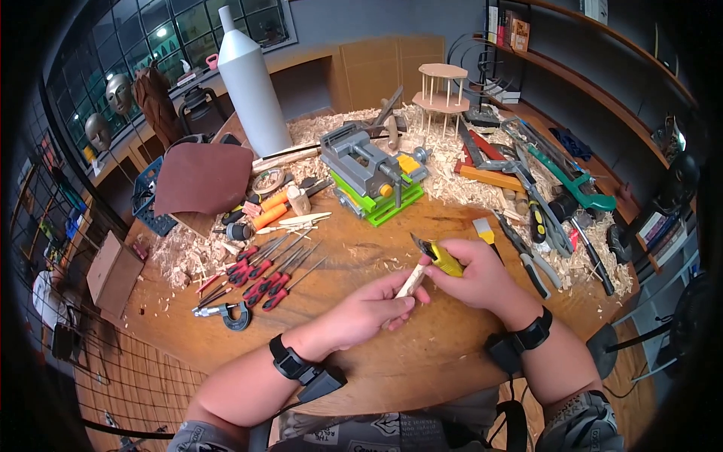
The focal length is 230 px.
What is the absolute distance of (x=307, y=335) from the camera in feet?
0.80

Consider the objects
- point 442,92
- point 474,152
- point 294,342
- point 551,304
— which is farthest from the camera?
point 442,92

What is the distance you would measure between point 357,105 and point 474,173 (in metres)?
1.67

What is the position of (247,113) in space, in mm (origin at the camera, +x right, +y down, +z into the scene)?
(-273, -252, 471)

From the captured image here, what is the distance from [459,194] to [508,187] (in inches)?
4.64

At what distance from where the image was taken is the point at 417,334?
307 millimetres

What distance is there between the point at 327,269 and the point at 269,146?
36.3cm

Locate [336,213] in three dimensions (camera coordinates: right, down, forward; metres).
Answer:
(-0.047, -0.009, 0.464)

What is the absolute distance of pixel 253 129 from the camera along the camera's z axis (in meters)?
0.50

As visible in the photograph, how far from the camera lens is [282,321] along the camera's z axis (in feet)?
1.10

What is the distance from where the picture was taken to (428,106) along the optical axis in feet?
1.62

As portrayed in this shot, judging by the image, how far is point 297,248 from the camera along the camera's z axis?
420 mm

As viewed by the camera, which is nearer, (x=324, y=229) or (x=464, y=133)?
(x=324, y=229)

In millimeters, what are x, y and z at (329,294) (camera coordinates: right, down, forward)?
(-50, 124, 362)

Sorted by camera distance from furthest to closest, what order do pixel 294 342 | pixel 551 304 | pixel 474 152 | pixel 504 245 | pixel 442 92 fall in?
pixel 442 92 → pixel 474 152 → pixel 504 245 → pixel 551 304 → pixel 294 342

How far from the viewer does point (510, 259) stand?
0.35 metres

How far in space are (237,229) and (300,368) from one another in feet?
1.00

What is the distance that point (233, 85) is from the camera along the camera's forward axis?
0.41 meters

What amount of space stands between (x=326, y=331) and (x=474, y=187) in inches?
16.18

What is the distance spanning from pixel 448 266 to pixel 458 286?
3.0 centimetres

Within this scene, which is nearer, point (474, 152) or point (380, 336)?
point (380, 336)

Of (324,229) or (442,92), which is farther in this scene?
(442,92)

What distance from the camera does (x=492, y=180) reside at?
1.440ft
